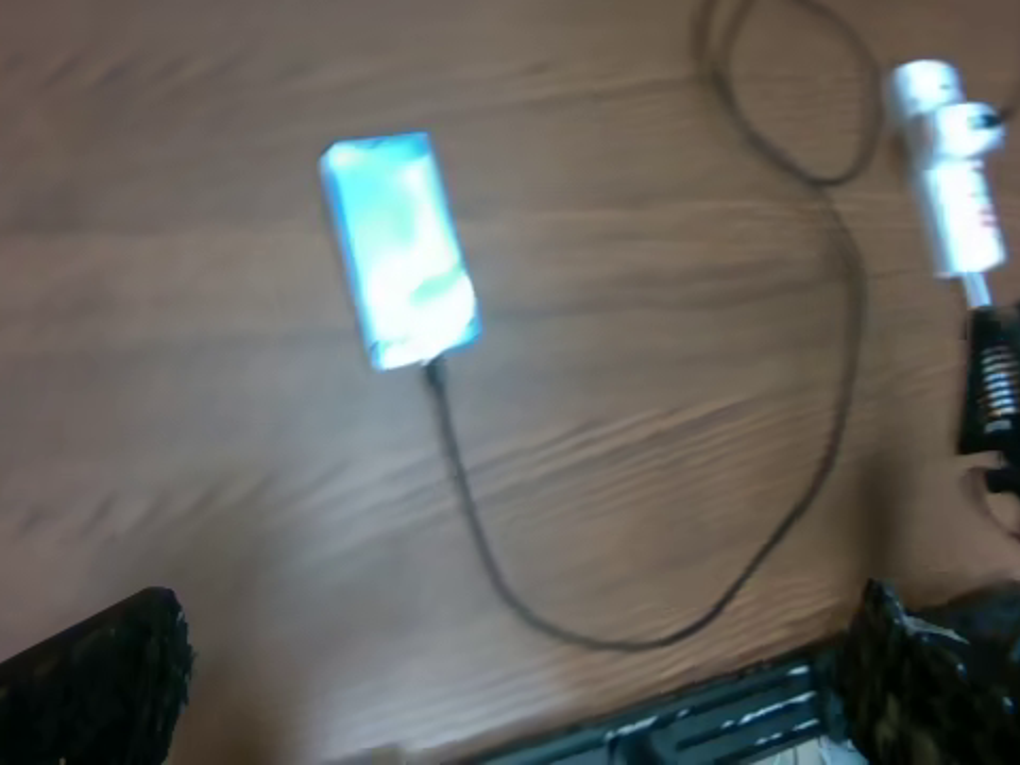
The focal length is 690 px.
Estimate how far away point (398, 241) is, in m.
0.480
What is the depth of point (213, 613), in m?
0.418
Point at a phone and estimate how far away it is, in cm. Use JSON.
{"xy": [413, 296], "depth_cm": 47.8}
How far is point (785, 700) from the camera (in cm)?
51.4
